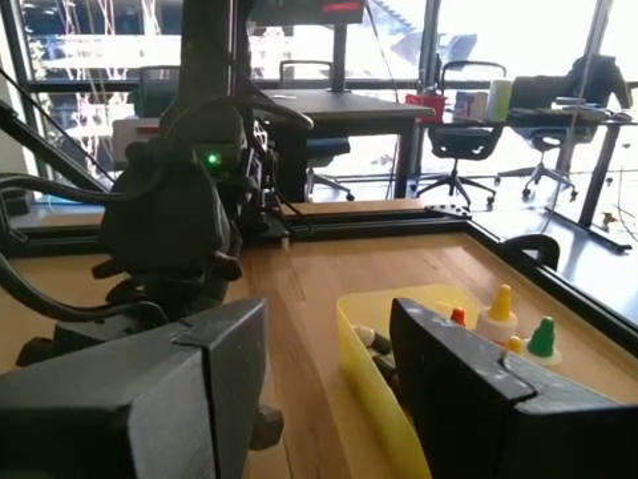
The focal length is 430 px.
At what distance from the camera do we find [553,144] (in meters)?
3.505

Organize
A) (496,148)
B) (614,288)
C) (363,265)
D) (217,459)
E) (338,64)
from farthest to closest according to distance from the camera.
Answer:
(496,148) > (614,288) > (338,64) > (363,265) > (217,459)

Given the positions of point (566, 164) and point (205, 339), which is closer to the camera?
point (205, 339)

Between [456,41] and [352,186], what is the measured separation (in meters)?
1.370

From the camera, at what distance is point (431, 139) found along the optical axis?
3.069 m

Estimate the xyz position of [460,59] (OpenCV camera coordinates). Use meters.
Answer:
(1.104, -1.412, 3.429)

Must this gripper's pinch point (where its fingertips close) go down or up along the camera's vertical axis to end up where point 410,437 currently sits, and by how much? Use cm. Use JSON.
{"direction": "down", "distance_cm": 10.5}

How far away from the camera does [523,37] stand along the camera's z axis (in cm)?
347.4

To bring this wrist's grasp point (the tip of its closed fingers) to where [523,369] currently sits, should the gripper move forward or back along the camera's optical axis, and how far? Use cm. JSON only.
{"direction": "back", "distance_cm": 4.0}

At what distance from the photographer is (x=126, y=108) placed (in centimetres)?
321.3

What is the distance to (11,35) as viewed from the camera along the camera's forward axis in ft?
9.691

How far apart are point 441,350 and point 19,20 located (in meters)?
3.931

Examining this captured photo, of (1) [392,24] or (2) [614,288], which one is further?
(1) [392,24]

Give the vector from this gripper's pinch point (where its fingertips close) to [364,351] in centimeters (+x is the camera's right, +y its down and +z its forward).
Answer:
(3.1, 6.8, 22.6)

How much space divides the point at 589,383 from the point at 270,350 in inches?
11.80

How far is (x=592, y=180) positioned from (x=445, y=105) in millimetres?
1316

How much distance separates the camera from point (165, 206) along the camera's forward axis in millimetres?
227

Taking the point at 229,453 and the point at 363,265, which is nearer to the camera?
the point at 229,453

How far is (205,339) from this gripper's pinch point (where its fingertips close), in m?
0.046

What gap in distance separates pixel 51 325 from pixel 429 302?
405 mm

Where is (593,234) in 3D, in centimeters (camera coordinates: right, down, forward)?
(185.1, -3.1, 300.0)

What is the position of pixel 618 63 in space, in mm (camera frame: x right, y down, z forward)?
(2163, -1276, 3219)

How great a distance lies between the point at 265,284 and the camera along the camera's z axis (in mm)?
554

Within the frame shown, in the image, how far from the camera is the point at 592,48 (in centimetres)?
350.0

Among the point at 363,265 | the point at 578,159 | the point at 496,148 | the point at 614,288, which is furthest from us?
the point at 578,159

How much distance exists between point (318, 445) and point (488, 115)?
2357 mm

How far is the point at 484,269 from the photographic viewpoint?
617 mm
